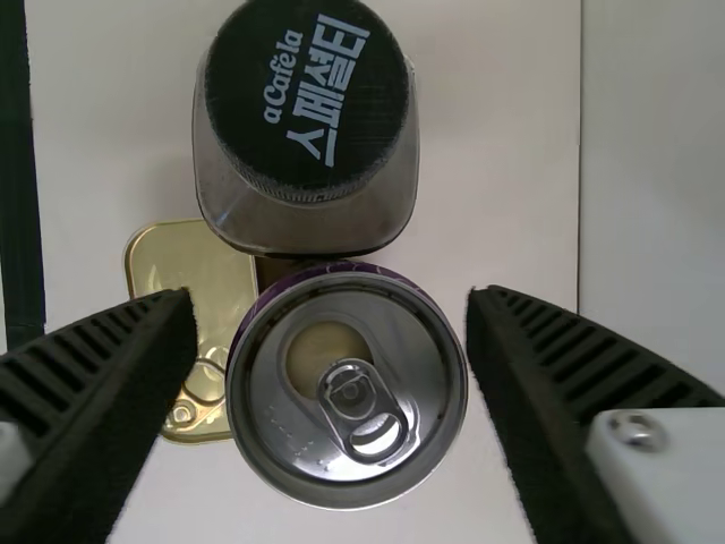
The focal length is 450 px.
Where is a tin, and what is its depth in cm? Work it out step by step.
Location: (199, 295)
Opposite edges: (182, 220), (212, 440)
Size in the image = √((212 - 182)² + (440 - 220)²) = 222 px
Physical size ≈ 9.9 cm
Depth = focal length × physical size / size in the image = 450 × 9.9 / 222 = 20.1 cm
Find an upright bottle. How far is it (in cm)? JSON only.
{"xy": [306, 115], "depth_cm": 8.2}
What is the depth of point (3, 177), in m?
0.225
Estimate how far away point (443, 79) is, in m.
0.249
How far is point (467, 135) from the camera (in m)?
0.252
